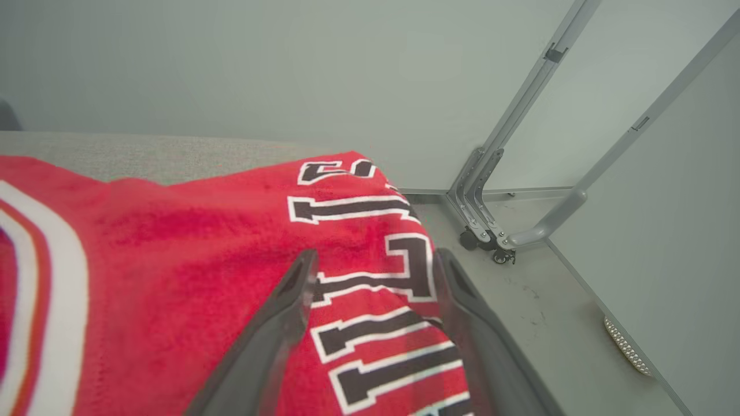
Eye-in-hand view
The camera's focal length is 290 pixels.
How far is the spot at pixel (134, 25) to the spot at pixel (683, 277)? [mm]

1031

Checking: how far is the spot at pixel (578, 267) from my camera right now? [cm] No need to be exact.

72

